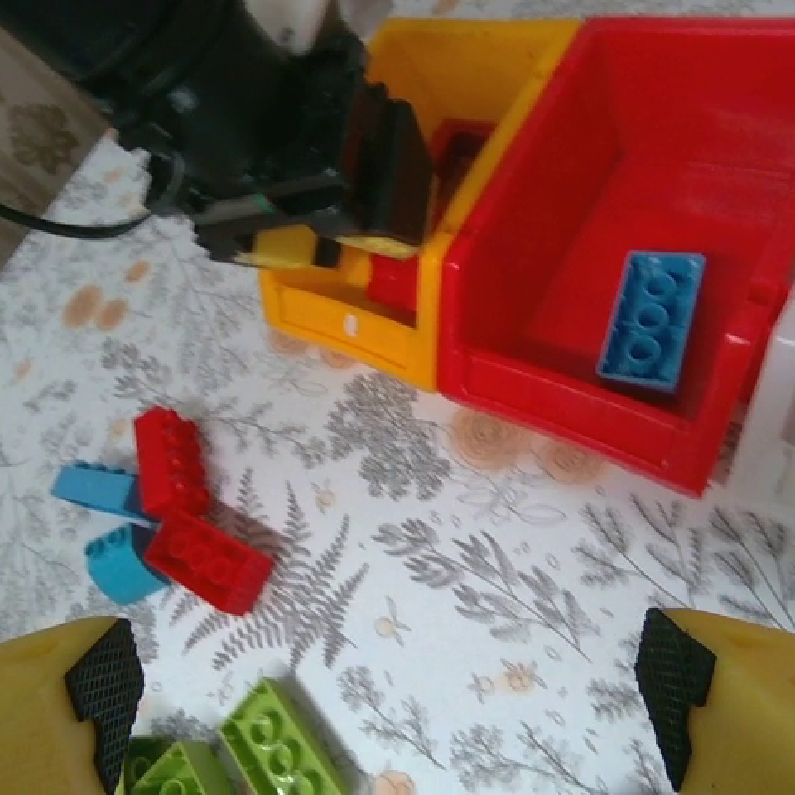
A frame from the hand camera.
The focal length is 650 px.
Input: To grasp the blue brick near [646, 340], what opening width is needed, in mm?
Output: Around 31 mm, I'd say.
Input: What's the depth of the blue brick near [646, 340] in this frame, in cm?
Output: Depth: 27.0 cm.
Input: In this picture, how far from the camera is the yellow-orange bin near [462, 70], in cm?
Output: Somewhere near 34.4 cm.
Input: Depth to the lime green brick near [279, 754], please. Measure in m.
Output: The depth is 0.281 m.
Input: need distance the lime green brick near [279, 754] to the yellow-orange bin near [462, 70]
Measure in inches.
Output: roughly 13.7 in
